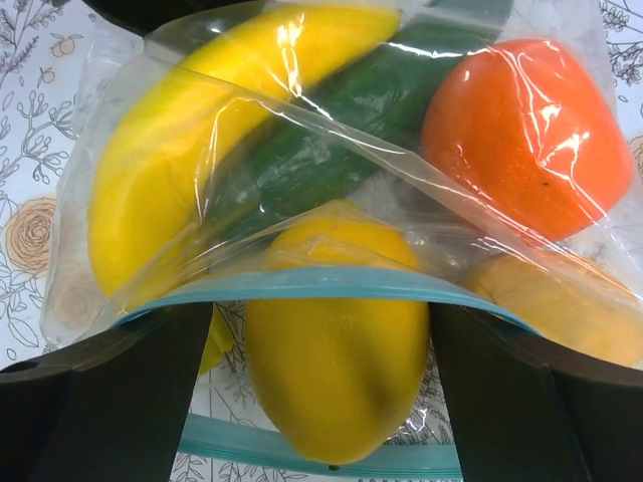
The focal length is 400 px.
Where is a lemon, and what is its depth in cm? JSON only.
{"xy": [336, 366], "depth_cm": 12.3}
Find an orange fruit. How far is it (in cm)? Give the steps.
Location: (520, 130)
Endpoints: (453, 70), (615, 202)
Apparent span = sqrt((615 - 453)^2 + (202 - 70)^2) = 209 px
True span ≈ 7.6 cm
Distance = focal length * true span / apparent span = 400 * 7.6 / 209 = 14.5 cm
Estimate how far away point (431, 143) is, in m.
0.157
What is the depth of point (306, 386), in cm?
12.3
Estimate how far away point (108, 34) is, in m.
0.218
